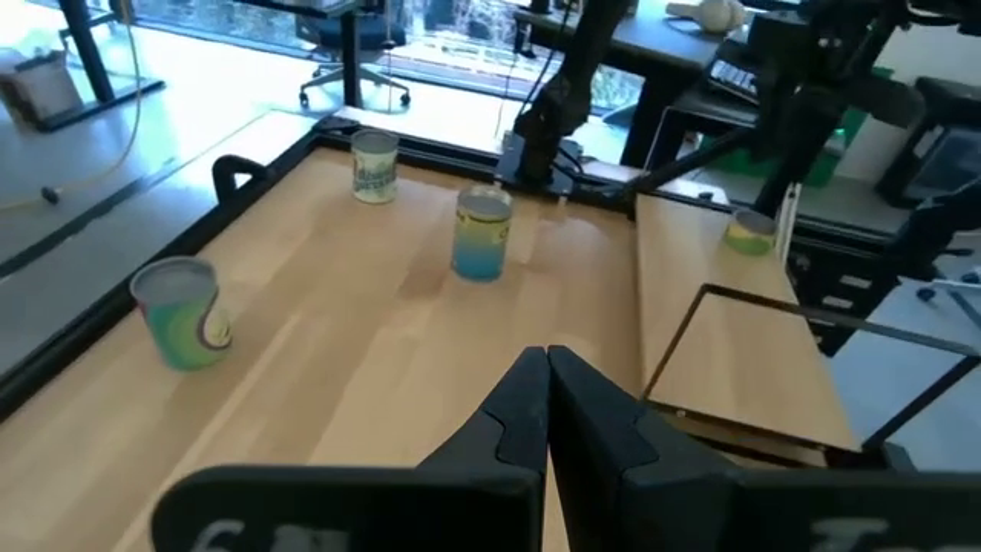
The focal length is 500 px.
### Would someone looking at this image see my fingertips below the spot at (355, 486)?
no

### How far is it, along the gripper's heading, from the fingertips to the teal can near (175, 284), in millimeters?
304

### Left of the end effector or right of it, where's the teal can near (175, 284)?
left

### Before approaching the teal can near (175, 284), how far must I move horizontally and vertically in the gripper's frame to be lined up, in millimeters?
290 to the left / 94 down

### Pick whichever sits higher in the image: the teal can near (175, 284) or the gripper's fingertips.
the teal can near (175, 284)

